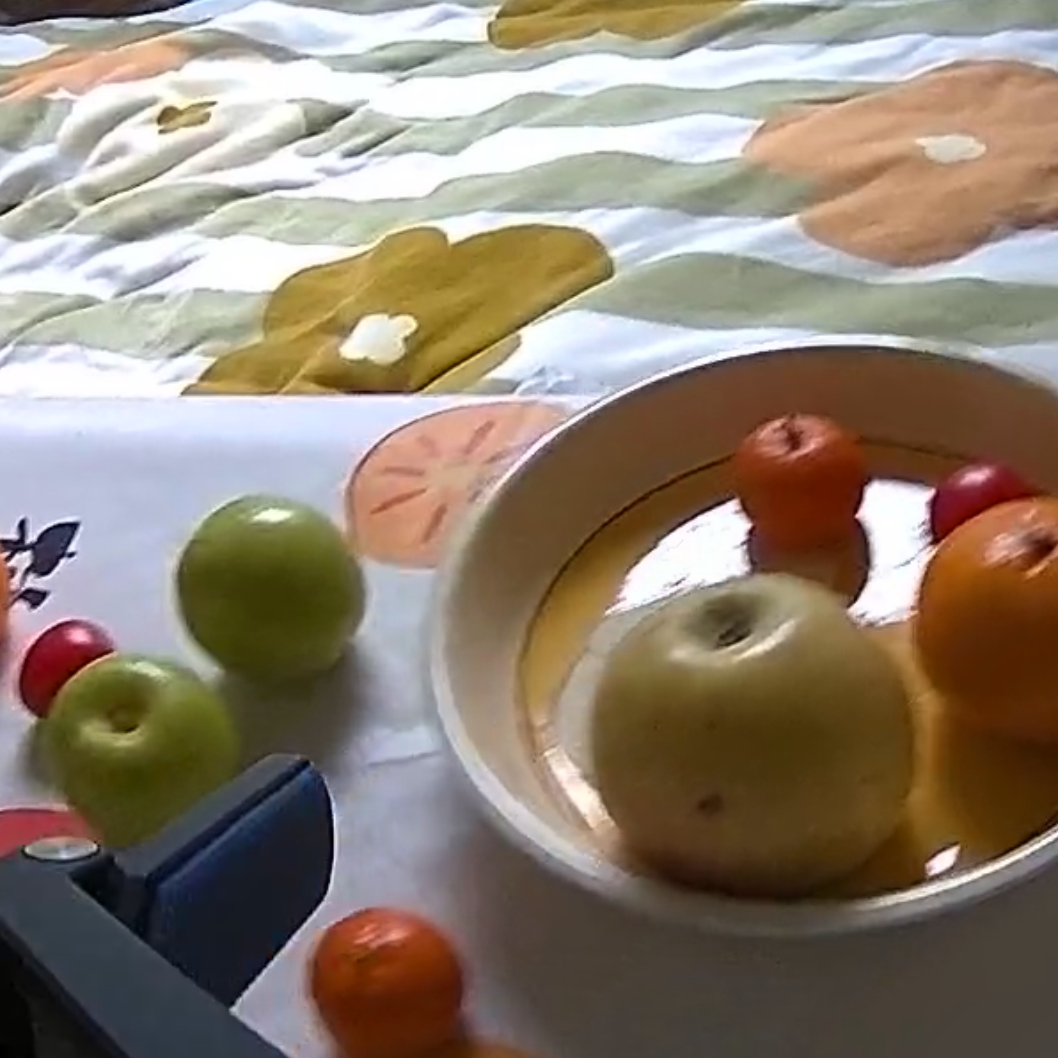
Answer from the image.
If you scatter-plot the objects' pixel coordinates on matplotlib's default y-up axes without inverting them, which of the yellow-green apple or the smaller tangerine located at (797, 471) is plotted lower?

the smaller tangerine

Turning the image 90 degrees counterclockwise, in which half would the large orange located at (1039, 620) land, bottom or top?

top

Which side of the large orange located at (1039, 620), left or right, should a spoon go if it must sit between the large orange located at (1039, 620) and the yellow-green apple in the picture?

left

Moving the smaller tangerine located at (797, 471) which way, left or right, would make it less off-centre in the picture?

left

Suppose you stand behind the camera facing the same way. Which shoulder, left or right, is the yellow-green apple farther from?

left

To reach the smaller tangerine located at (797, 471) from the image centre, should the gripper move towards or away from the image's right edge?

towards

